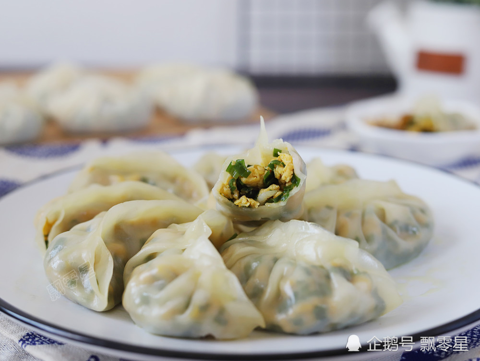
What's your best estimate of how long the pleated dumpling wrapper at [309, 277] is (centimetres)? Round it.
~8 centimetres.
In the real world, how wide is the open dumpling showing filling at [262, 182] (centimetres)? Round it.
~4 centimetres.
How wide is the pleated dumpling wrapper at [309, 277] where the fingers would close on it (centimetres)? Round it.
~4 centimetres.
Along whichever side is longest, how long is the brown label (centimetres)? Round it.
~4 centimetres.
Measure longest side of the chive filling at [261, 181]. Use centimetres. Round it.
~3 centimetres.
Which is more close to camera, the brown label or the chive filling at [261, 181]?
The chive filling.
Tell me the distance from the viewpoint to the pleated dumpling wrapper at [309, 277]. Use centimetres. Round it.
~34 centimetres.
